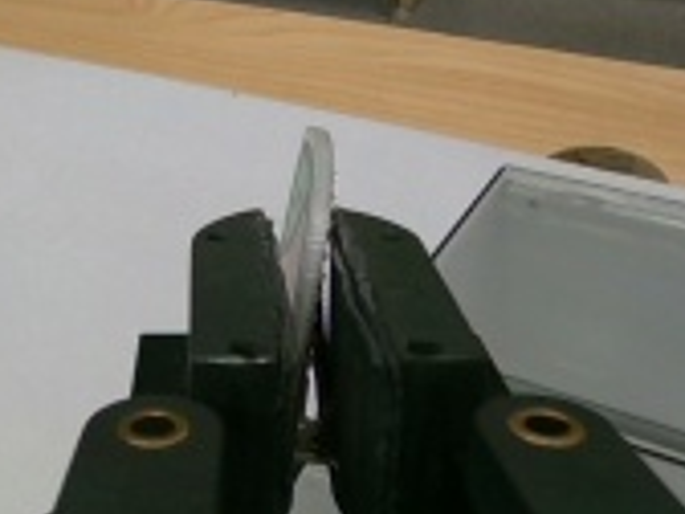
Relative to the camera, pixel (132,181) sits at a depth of 34.1 cm.
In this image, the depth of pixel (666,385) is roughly 26.3 cm.
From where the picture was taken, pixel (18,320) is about 29.3 cm away.
